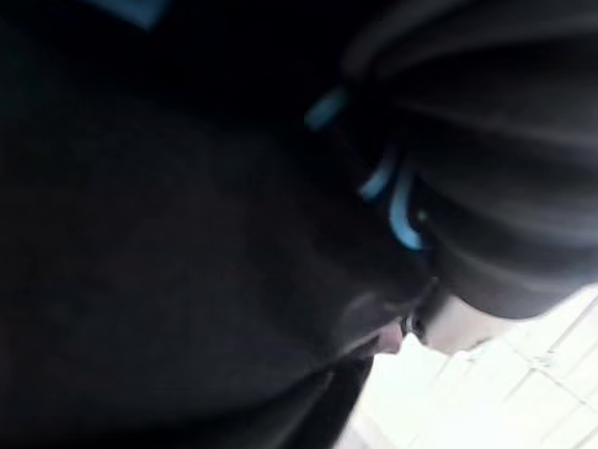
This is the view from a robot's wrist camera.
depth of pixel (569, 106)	0.061 m.
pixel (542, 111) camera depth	0.068 m.
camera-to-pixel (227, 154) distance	0.082 m.
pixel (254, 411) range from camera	0.079 m.
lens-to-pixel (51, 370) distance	0.063 m.
